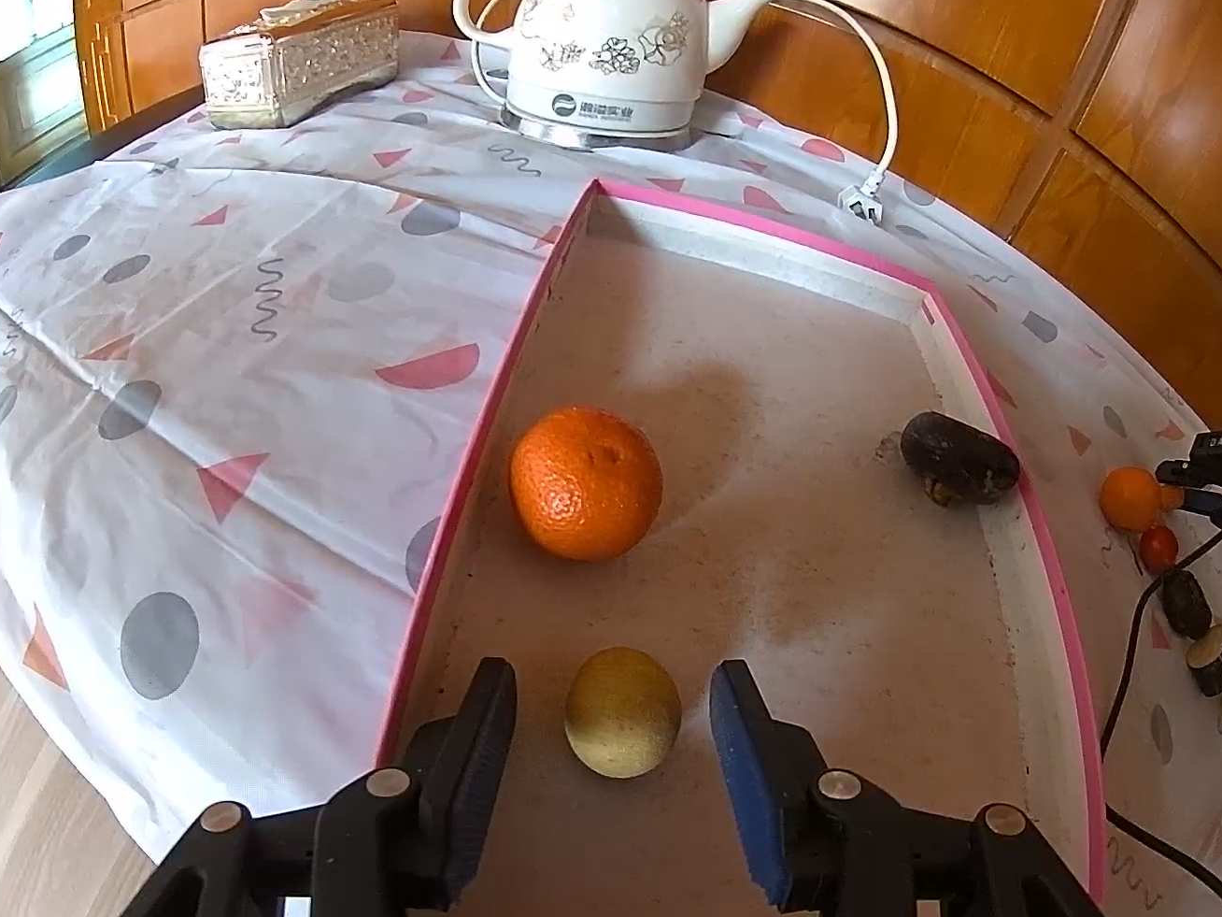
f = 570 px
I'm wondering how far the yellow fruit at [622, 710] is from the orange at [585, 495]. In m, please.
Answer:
0.048 meters
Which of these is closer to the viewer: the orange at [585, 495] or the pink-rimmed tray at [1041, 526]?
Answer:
the orange
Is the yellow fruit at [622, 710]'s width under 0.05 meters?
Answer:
yes
